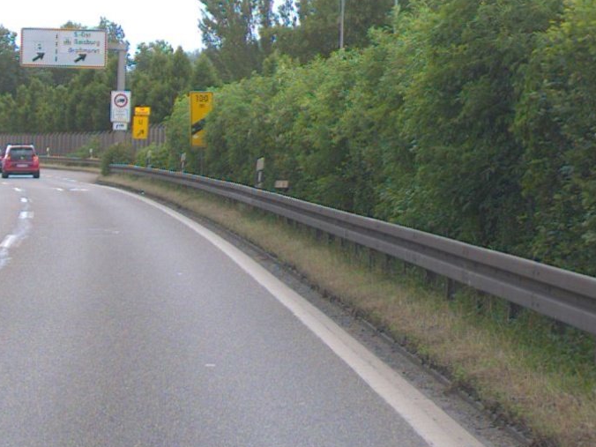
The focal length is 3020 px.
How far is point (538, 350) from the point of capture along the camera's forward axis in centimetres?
1997

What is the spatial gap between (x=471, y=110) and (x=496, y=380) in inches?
363

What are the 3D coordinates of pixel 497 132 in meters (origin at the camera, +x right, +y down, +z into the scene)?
(1.80, -0.81, 27.28)

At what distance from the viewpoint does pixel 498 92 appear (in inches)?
1036

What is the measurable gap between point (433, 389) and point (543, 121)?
6.04 m

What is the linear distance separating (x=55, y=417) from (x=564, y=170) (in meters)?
7.93

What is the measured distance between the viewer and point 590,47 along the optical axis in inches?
935

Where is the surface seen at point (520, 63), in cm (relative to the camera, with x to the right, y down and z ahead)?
(192, -137, 2607)

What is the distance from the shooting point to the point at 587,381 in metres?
17.5

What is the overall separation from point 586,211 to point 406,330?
1910 mm

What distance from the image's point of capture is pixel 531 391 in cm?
1760

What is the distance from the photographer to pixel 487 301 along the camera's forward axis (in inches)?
918

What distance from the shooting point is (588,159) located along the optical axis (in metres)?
23.6

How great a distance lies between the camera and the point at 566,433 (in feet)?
49.5

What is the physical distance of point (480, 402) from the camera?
18403mm

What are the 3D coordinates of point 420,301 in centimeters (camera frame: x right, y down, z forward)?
(107, 69, 2650)
